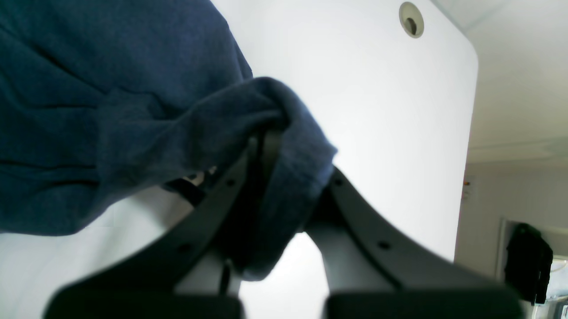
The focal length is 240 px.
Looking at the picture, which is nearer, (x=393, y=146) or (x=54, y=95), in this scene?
(x=54, y=95)

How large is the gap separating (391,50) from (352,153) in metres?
0.198

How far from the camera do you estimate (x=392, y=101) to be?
389mm

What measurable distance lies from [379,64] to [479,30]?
15.19 inches

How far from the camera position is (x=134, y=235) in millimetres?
214

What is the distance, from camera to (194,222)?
6.6 cm

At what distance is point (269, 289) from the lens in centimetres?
26.9

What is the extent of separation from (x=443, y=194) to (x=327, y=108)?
0.926 ft

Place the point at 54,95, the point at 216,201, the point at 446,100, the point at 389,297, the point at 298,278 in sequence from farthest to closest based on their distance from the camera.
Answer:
the point at 446,100, the point at 298,278, the point at 54,95, the point at 216,201, the point at 389,297

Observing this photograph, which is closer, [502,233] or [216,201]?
[216,201]

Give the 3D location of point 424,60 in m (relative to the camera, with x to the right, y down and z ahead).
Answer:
(0.256, -0.181, 0.441)

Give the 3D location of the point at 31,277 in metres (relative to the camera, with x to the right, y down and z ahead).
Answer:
(-0.192, 0.089, 0.181)

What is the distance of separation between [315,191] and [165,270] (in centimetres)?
5.0

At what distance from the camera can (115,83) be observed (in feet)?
0.599

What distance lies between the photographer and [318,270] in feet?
0.984

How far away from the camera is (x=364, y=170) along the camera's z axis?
0.349 metres

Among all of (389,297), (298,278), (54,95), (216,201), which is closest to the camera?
(389,297)

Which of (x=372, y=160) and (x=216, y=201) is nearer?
(x=216, y=201)

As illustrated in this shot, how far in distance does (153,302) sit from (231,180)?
52mm

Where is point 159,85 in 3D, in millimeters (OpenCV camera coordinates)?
(-98, -58, 190)

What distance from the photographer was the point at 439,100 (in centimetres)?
45.1

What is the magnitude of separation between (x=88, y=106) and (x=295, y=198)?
0.183 meters

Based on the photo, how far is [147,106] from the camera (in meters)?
0.187
